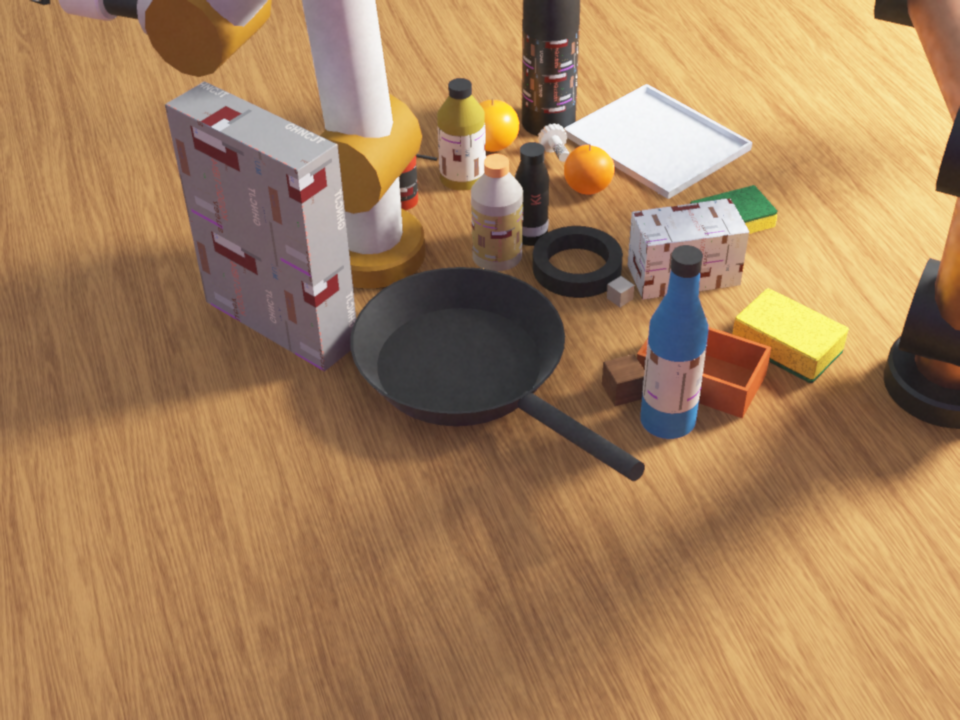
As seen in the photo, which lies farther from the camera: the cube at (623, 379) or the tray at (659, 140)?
the tray

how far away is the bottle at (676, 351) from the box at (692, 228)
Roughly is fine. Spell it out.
one foot

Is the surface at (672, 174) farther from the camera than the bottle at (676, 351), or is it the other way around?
the surface at (672, 174)

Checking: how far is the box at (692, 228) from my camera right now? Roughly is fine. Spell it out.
five feet

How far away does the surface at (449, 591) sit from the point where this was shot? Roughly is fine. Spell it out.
four feet

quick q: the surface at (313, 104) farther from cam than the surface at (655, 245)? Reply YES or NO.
YES

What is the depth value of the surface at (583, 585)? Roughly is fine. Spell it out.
four feet

